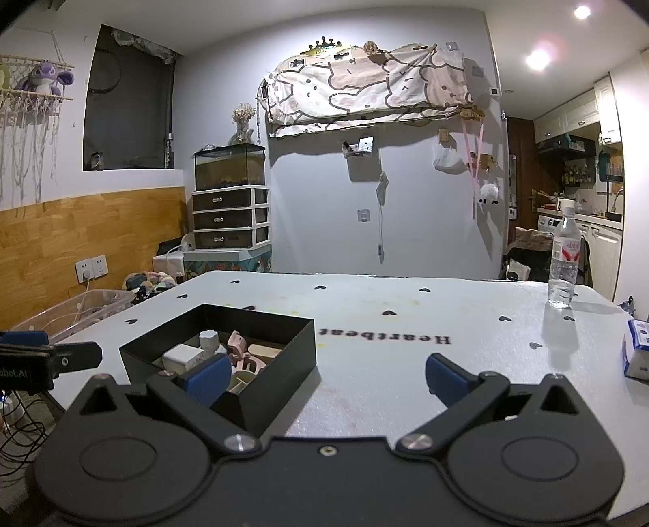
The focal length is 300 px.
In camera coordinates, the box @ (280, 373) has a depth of 0.313 m.
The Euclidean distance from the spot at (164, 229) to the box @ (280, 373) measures 1.469 m.
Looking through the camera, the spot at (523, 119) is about 2.639 m away.
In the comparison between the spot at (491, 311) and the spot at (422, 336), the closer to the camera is the spot at (422, 336).
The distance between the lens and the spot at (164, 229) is 1.448 m.
